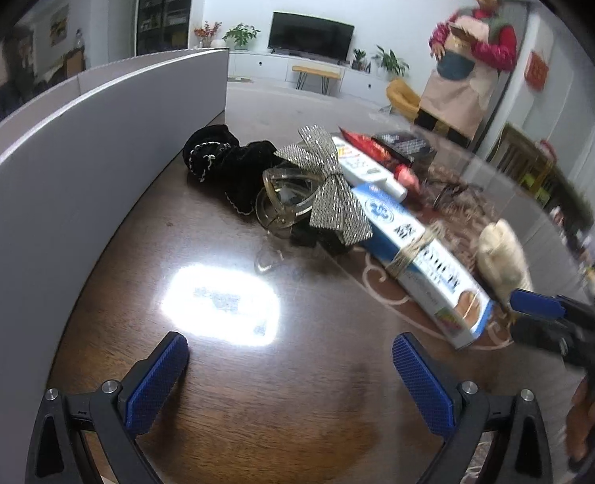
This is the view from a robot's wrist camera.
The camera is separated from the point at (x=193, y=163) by 0.171 m.
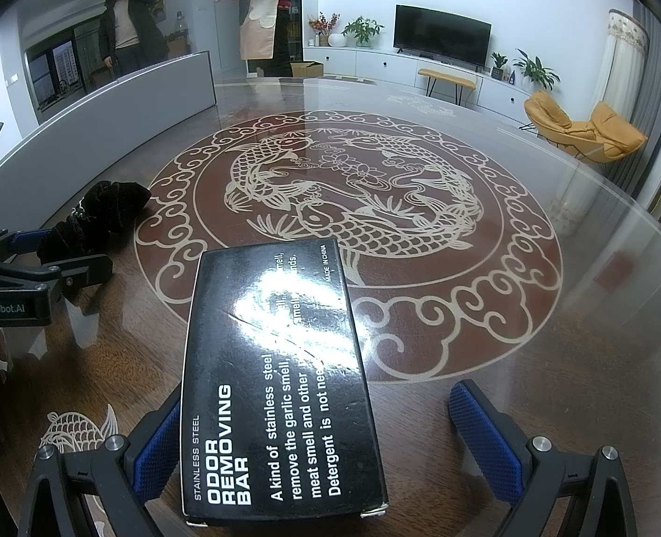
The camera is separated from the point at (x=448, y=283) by 0.153 m.
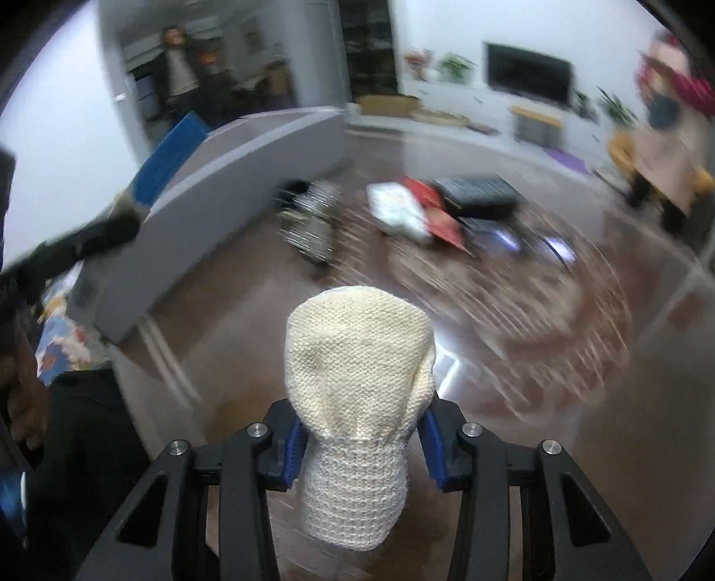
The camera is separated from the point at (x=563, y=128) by 1.616 m.
